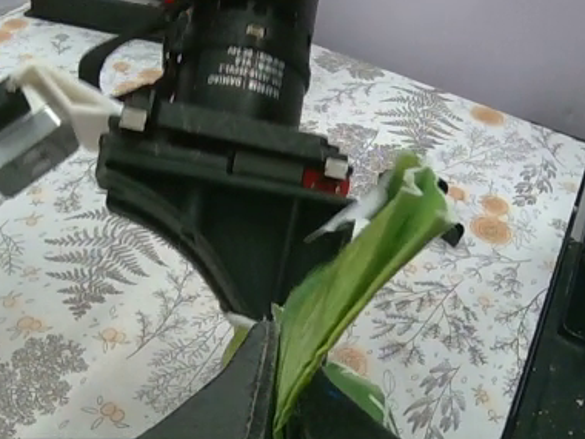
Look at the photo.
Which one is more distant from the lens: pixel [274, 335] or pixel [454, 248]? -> Pixel [454, 248]
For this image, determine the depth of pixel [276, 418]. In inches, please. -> About 3.5 in
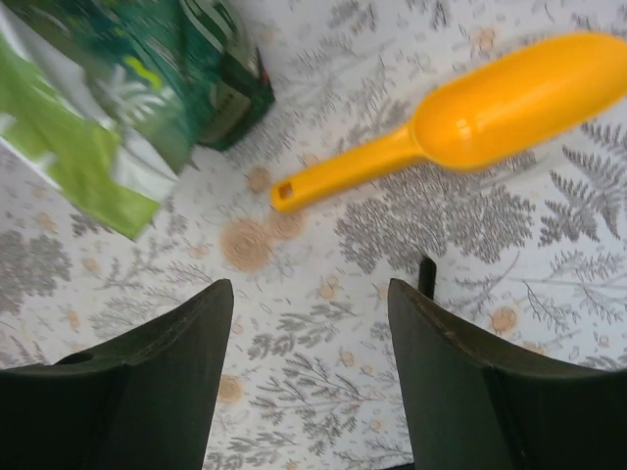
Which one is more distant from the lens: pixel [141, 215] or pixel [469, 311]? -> Pixel [469, 311]
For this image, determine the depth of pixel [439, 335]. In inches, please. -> About 3.6 in
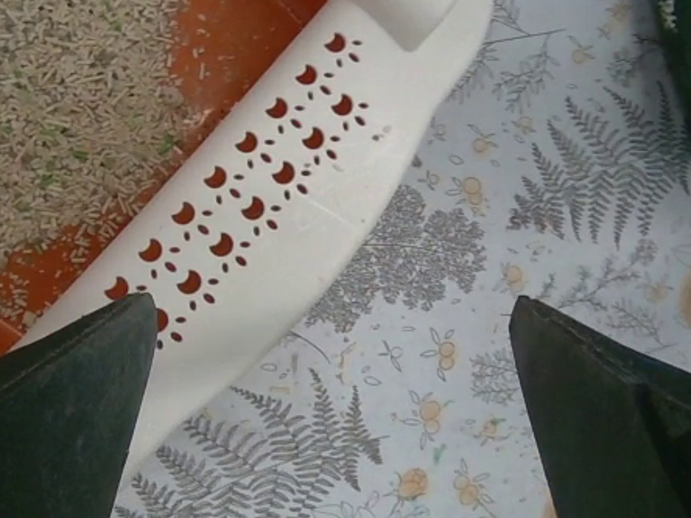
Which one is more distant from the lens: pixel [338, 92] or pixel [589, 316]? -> Pixel [589, 316]
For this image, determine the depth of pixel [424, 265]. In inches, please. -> About 13.7 in
